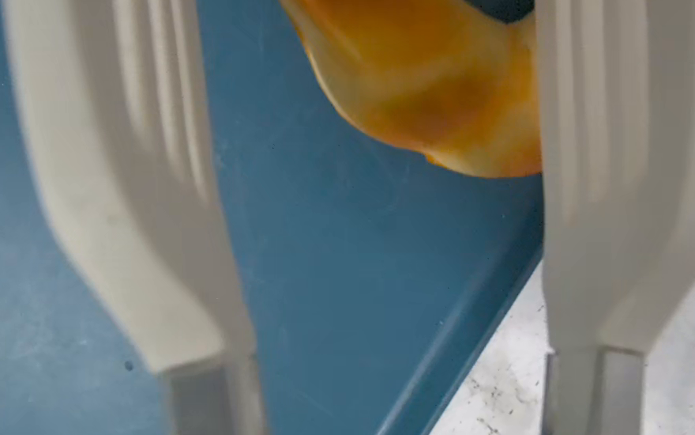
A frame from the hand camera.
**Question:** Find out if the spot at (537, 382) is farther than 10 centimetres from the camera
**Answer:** yep

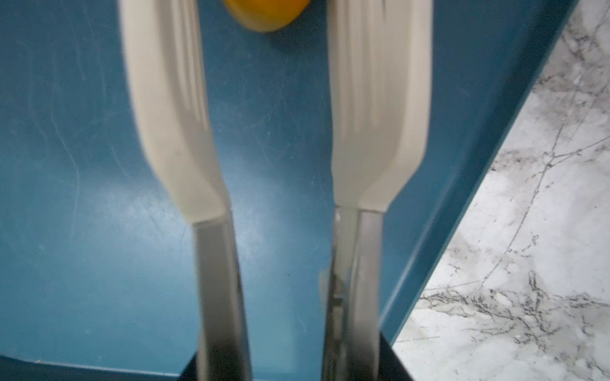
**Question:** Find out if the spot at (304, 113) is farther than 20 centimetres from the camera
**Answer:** nope

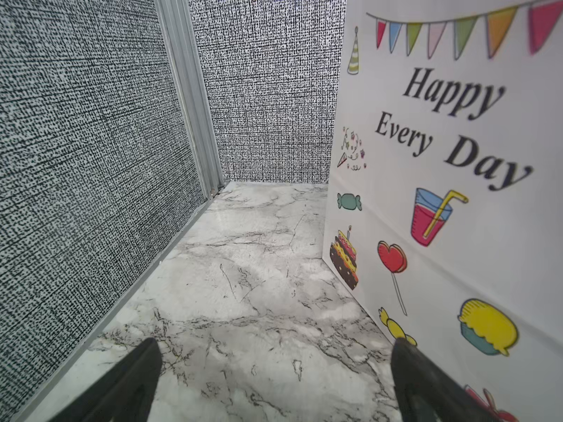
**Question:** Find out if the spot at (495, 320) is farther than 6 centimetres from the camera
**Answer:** yep

